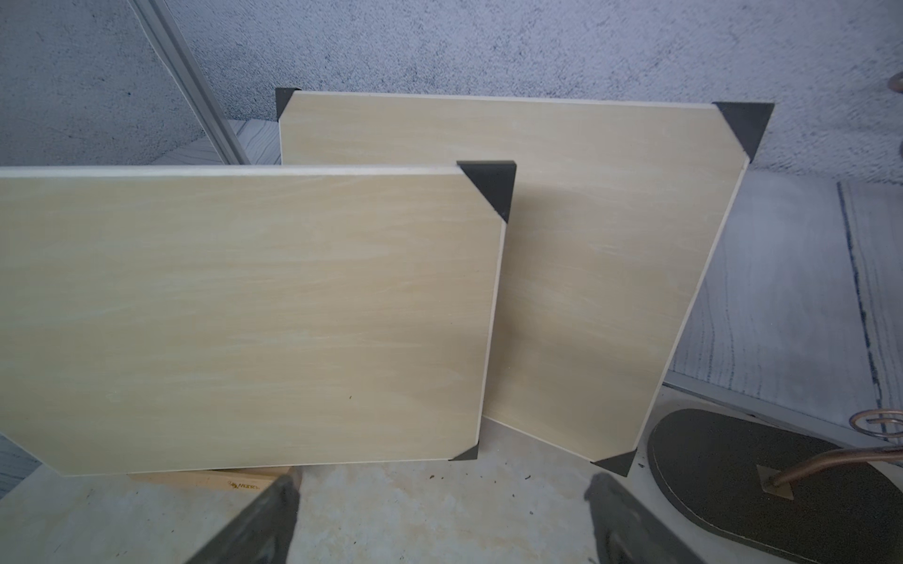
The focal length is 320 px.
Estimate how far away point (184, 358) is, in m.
0.22
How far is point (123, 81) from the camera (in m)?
0.46
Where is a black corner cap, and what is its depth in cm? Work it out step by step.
Pixel: (490, 175)
Opposite edges: (481, 192), (515, 164)
Apparent size = sqrt((515 - 481)^2 + (192 - 164)^2) = 44 px
Real size ≈ 2.2 cm
Depth = focal length * real size / apparent size = 320 * 2.2 / 44 = 16.0 cm
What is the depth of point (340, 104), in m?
0.30
